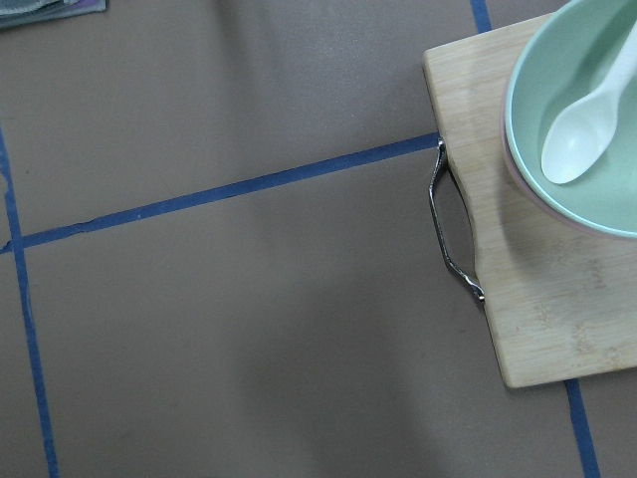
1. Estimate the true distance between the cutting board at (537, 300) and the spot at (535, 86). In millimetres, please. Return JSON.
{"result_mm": 136}
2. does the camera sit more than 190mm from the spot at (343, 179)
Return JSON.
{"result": true}
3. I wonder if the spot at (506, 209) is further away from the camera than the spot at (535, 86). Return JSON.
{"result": true}
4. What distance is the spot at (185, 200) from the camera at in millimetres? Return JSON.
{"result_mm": 363}
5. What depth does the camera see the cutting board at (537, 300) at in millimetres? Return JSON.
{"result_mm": 304}
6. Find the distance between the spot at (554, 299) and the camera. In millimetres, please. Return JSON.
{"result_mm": 302}
